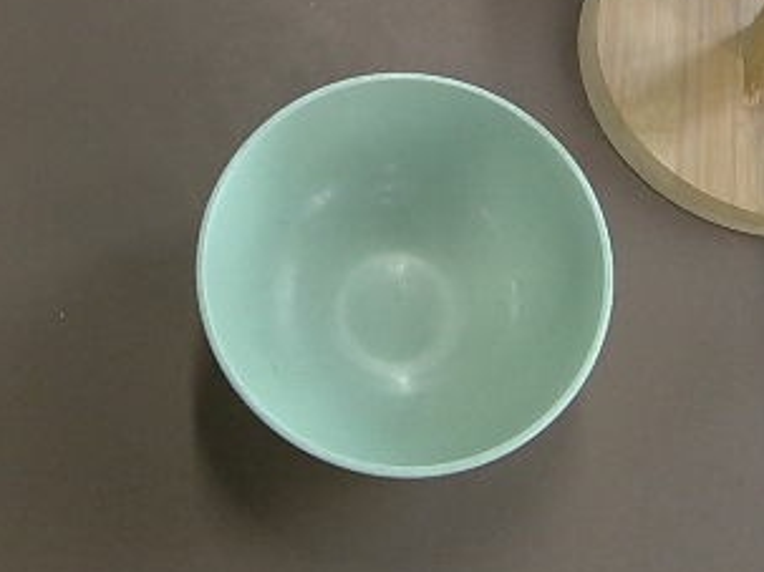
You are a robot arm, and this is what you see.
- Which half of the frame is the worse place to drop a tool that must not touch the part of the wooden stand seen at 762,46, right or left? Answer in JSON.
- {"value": "right"}
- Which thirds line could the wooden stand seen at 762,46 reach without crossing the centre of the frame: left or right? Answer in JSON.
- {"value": "right"}
